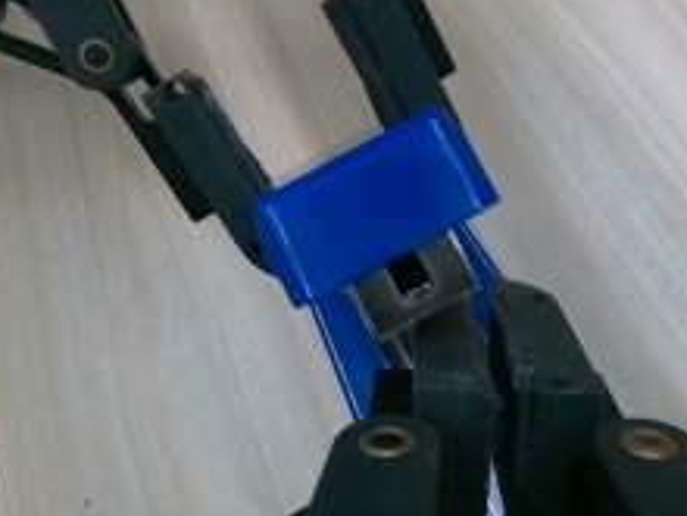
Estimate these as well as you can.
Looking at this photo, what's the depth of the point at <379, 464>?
6.6 cm

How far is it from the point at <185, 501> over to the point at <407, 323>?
12.5 cm

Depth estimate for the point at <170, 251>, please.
22.5 cm

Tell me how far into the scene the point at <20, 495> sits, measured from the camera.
20.3 cm

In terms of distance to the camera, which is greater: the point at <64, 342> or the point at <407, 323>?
the point at <64, 342>

